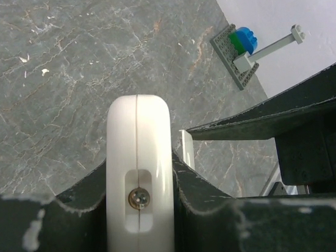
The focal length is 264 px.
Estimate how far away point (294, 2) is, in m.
0.58
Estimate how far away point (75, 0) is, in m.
0.36
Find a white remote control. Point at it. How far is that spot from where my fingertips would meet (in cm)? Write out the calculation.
Where the fingertips would meet: pixel (144, 149), depth ~ 14.9 cm
White remote control: pixel (139, 145), depth ~ 6.3 cm
Ahead = object depth - fingertip depth = 6.3 - 14.9 = -8.6 cm
Right of the fingertips ~ 0.0 cm
Down from the fingertips ~ -1.2 cm
Straight-line distance = sqrt(ahead**2 + right**2 + down**2) = sqrt((-8.6)**2 + 0.0**2 + (-1.2)**2) = 8.7 cm
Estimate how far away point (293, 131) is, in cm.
19.4
